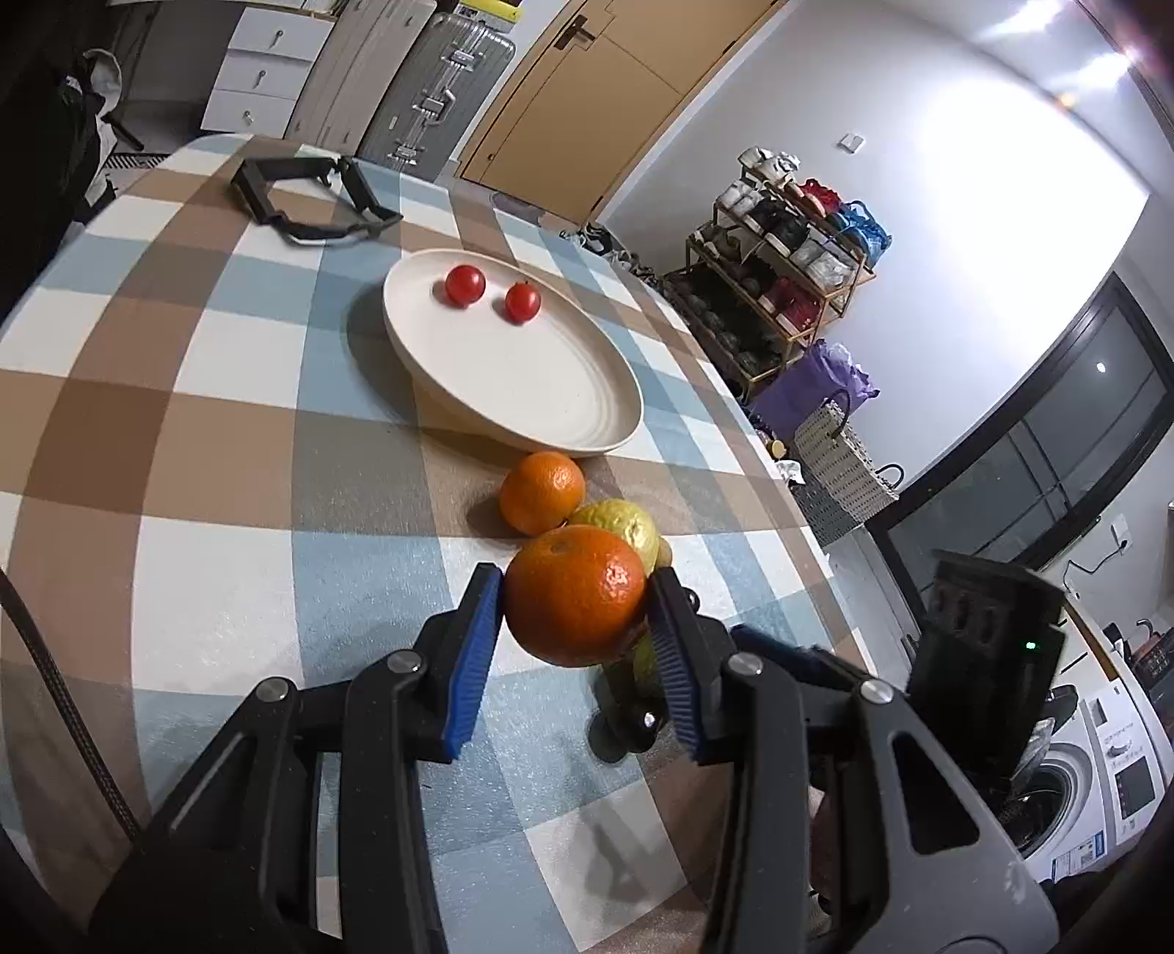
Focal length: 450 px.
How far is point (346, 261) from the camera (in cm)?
31.4
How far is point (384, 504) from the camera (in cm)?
21.3
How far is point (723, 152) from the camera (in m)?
2.13
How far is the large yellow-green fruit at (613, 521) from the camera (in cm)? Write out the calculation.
Actual size: about 4.4 cm
Edges: (588, 505), (658, 550)
Apparent size = sqrt((658 - 588)^2 + (550 - 505)^2) = 83 px
Distance from the camera = focal length * actual size / apparent size = 450 * 4.4 / 83 = 23.9 cm
